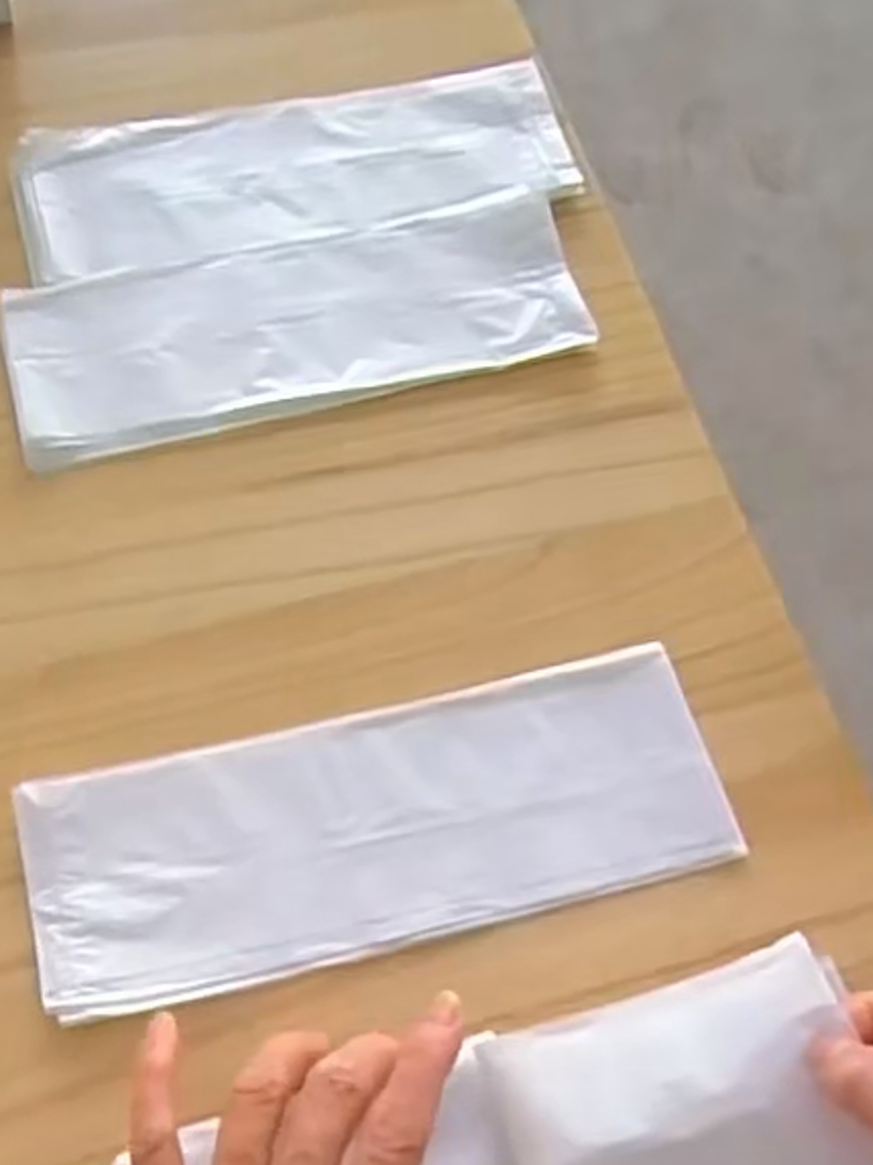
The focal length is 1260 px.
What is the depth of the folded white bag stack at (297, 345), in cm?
54.8
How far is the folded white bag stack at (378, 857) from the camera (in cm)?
45.6
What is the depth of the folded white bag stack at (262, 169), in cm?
58.5
